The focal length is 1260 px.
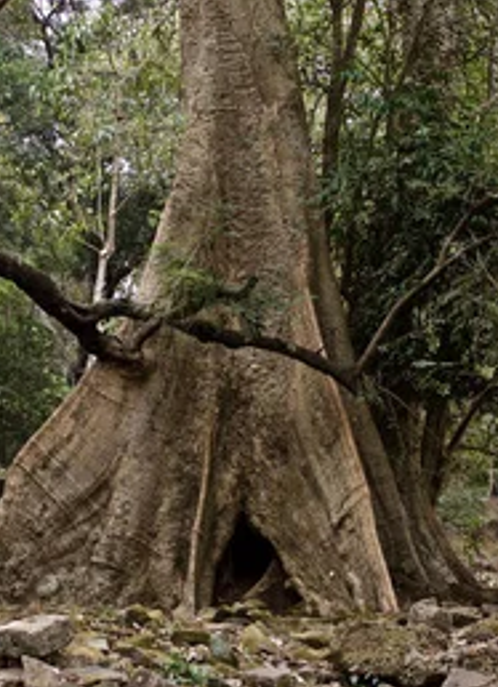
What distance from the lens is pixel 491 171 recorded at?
624cm

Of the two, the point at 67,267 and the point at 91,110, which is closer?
the point at 91,110

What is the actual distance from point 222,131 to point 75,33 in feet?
34.5

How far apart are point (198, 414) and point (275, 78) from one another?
6.84 ft

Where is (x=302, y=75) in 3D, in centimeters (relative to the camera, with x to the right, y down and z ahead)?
(33, -168, 788)

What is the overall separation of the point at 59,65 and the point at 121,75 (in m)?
1.64

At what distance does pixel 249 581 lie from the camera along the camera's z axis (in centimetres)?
645

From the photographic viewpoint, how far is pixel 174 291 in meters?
6.00

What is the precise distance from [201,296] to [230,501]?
107cm

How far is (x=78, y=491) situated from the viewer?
20.3ft

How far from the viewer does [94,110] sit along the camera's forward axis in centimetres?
1731

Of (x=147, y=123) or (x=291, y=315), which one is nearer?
(x=291, y=315)

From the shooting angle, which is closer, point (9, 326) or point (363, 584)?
point (363, 584)

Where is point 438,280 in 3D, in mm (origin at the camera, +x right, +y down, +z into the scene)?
(980, -327, 6566)

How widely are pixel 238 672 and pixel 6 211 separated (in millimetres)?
12109

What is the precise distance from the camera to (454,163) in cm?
642

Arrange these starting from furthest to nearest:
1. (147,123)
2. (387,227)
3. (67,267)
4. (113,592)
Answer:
(67,267) > (147,123) > (387,227) > (113,592)

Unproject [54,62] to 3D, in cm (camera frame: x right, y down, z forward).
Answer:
(-279, -403, 1789)

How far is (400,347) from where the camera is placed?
690cm

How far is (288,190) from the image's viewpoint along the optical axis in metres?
6.90

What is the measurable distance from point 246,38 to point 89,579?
124 inches

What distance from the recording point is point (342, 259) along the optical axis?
744cm

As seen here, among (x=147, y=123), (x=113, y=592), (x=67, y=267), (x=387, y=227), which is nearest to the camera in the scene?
(x=113, y=592)
